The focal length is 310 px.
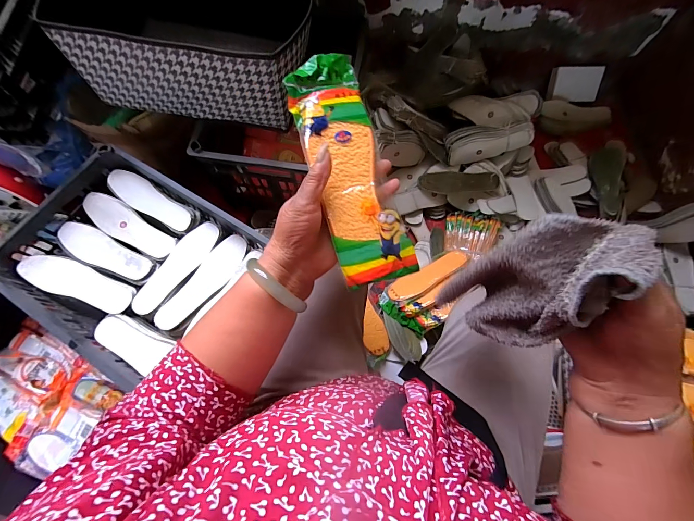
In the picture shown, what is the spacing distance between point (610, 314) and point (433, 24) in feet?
3.26

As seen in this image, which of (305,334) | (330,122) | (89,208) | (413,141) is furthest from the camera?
(413,141)

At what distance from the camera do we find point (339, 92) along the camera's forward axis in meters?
0.33

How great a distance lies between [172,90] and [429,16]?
0.73 metres

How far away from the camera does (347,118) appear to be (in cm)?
32.1

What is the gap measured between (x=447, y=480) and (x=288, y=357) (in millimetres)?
218

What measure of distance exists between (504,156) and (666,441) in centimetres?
87.2

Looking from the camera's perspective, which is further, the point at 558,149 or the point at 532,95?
the point at 558,149

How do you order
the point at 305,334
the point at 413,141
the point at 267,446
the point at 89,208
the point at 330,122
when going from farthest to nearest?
the point at 413,141
the point at 89,208
the point at 305,334
the point at 330,122
the point at 267,446

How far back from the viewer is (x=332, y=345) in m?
0.41

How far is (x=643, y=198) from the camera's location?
962 mm

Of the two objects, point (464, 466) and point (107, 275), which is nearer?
point (464, 466)

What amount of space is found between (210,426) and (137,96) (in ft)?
2.25

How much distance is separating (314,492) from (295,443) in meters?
0.04

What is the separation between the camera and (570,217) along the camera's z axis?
214 mm

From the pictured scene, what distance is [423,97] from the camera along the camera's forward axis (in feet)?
3.09

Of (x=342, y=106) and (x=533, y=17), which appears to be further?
(x=533, y=17)

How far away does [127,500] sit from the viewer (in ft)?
0.57

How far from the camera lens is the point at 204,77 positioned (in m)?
0.58

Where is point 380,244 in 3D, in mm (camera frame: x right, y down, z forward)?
(33, -16, 311)

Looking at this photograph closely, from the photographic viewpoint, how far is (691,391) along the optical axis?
0.46 m

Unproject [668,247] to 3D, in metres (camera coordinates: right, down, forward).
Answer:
(0.928, -0.038, 0.902)

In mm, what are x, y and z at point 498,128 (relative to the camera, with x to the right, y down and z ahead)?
(421, -365, 865)
